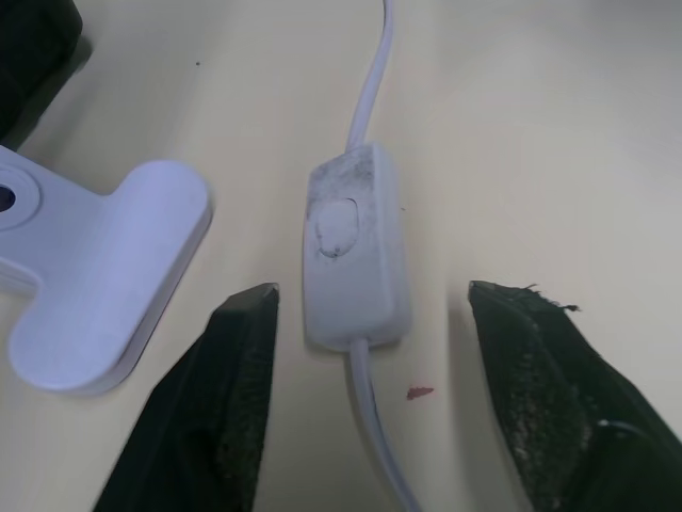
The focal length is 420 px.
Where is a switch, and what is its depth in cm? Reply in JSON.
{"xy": [354, 251], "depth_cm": 10.4}
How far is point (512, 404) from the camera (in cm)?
8.3
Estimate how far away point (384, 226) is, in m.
0.104
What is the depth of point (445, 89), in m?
0.163
